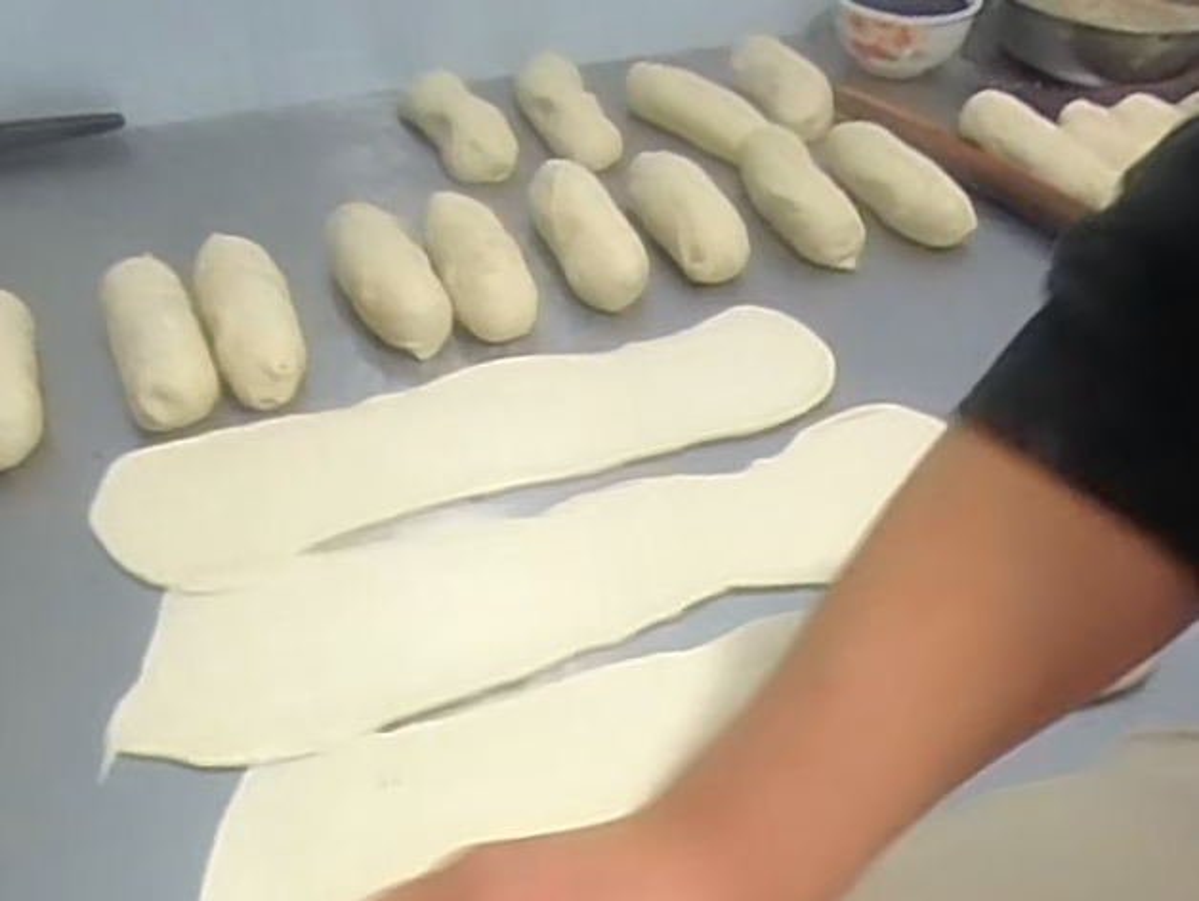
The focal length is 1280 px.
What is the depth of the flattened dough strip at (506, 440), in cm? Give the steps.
Edge pixels: (98, 538), (830, 355)
Actual size: about 37.6 cm
Size in pixels = sqrt((830 - 98)^2 + (538 - 355)^2) = 755 px
Depth = focal length * actual size / size in pixels = 1280 * 37.6 / 755 = 63.7 cm
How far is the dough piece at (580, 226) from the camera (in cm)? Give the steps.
Edge pixels: (546, 162), (631, 306)
Actual size: about 9.8 cm
Size in pixels = sqrt((631 - 546)^2 + (306 - 162)^2) = 167 px
Depth = focal length * actual size / size in pixels = 1280 * 9.8 / 167 = 75.1 cm
